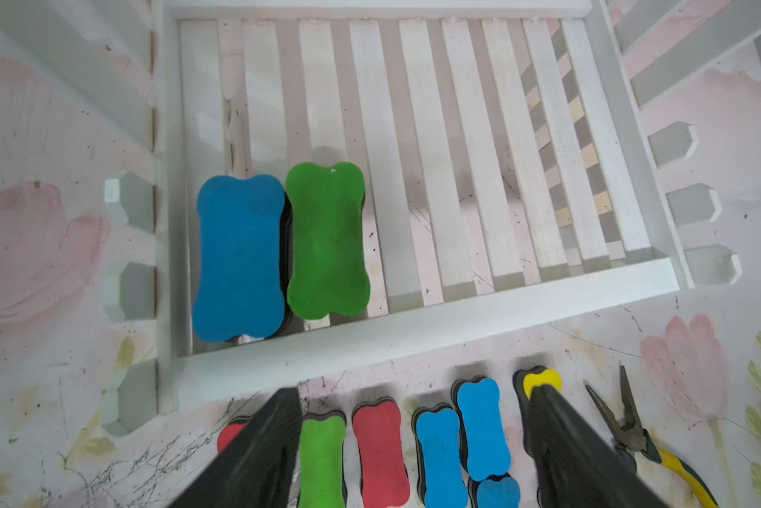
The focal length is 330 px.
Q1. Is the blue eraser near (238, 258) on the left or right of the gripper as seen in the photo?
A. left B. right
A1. A. left

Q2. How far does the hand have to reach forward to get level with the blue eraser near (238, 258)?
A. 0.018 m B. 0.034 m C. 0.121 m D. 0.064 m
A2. D. 0.064 m

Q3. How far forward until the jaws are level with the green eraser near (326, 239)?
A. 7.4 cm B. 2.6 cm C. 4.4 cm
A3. A. 7.4 cm

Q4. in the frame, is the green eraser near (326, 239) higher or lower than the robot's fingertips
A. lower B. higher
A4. B. higher

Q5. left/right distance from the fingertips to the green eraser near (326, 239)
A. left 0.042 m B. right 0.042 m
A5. A. left 0.042 m

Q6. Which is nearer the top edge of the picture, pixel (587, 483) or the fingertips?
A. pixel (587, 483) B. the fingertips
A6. B. the fingertips

